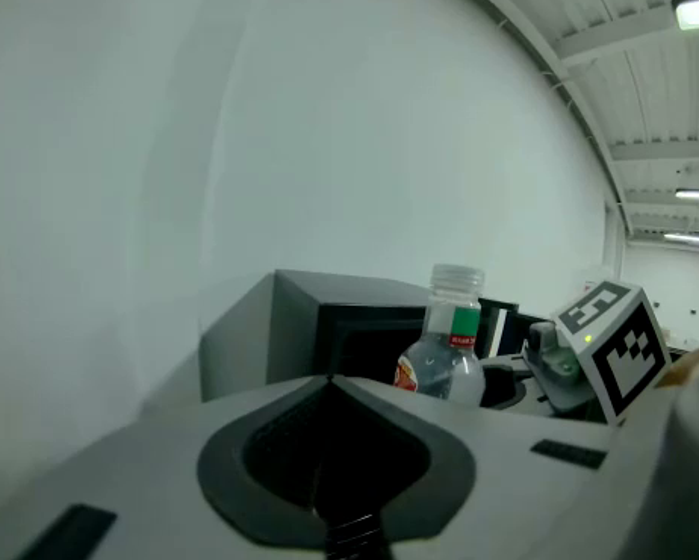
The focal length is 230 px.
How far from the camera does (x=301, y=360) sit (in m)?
0.29

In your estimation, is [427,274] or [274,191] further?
[427,274]

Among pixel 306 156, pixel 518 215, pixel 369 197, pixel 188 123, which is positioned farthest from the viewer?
pixel 518 215

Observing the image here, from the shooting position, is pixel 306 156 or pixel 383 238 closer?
pixel 306 156

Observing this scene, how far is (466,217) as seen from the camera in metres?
0.83

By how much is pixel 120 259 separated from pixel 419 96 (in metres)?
1.00

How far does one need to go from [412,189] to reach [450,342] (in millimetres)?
654

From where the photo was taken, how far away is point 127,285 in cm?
34.8

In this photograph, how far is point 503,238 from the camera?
3.145ft

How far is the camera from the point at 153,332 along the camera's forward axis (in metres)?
0.39

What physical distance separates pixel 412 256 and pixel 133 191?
76.8cm

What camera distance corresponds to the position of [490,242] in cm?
91.8

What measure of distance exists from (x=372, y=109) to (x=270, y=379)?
822 millimetres

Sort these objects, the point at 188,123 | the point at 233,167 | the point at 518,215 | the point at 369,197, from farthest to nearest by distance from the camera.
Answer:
the point at 518,215
the point at 369,197
the point at 233,167
the point at 188,123

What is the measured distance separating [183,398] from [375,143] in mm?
871

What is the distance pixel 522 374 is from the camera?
16.4cm

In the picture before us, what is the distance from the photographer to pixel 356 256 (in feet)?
2.13

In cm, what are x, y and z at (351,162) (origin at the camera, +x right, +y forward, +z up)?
(1.1, 59.7, 33.0)

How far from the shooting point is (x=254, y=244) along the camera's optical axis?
524mm

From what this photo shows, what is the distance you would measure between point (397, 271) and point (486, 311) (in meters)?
0.35

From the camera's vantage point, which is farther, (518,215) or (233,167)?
(518,215)

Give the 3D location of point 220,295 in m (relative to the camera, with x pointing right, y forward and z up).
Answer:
(-0.317, 0.508, -0.042)

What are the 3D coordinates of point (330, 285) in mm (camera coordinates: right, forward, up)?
(-33, 397, -9)
